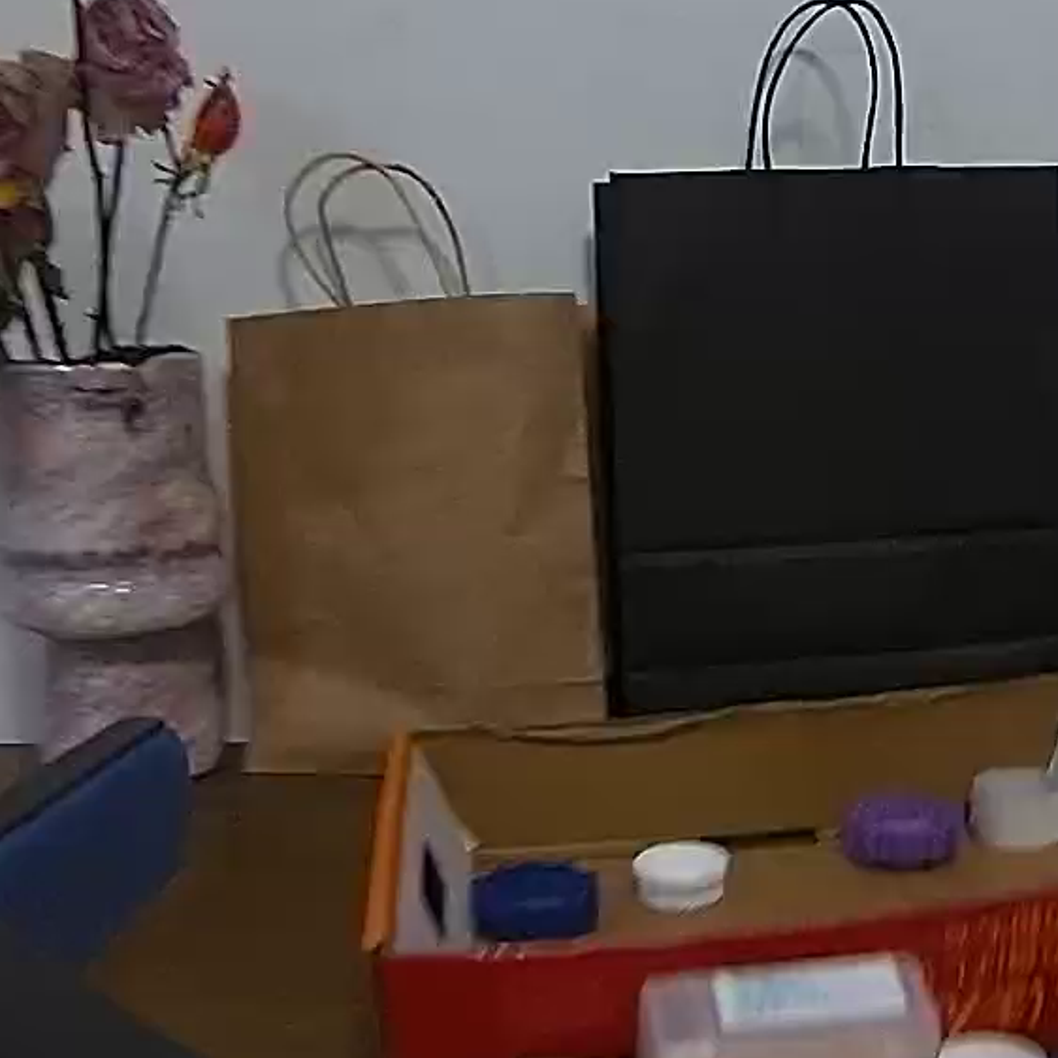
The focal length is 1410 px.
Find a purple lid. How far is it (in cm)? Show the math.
Position in the image: (893, 829)
Edges: (840, 830), (959, 830)
Size in the image = 959 - 840 = 119 px
Real size ≈ 5.4 cm
Distance from the camera = focal length · real size / size in the image = 1410 · 5.4 / 119 = 64.0 cm
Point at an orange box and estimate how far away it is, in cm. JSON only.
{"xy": [1028, 947], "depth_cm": 42.5}
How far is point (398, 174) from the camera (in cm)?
81.9
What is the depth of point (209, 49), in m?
0.804
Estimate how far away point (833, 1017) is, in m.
0.372
